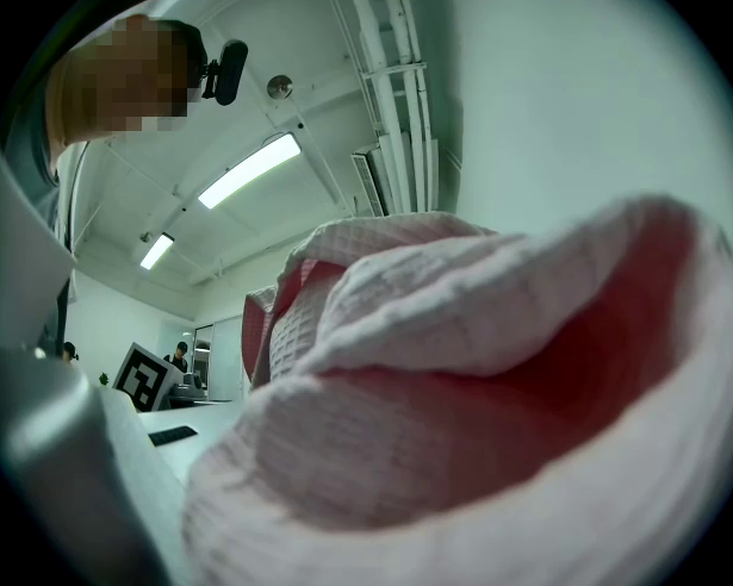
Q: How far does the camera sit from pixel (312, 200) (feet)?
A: 7.8 feet.
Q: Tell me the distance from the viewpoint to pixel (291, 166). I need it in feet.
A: 6.0 feet.
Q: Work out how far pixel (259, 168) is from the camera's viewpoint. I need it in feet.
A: 4.1 feet.
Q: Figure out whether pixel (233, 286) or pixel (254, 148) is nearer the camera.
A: Pixel (254, 148).
